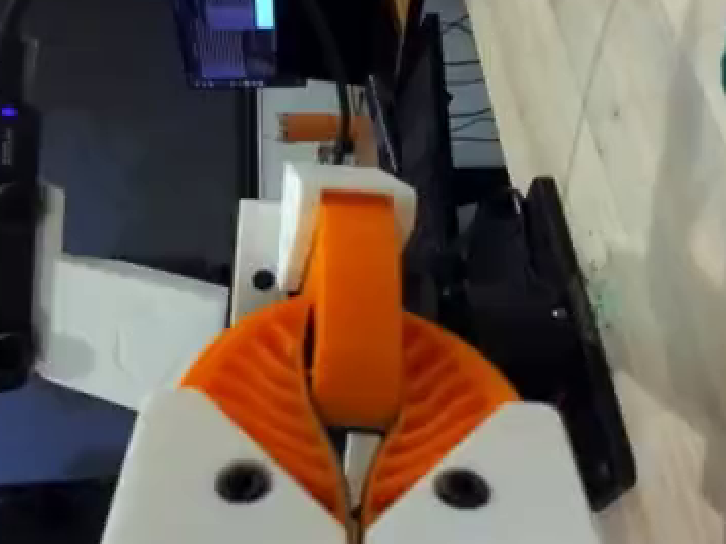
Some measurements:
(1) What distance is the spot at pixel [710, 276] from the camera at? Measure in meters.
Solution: 0.313 m.
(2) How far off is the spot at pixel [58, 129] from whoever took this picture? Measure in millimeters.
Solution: 2481 mm.
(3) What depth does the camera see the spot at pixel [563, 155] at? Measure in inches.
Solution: 18.3 in.
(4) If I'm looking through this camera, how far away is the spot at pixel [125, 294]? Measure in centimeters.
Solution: 32.1 cm.
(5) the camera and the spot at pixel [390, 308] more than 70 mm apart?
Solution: Yep.
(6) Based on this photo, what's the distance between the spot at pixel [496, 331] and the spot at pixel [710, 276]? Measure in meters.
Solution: 0.131 m.
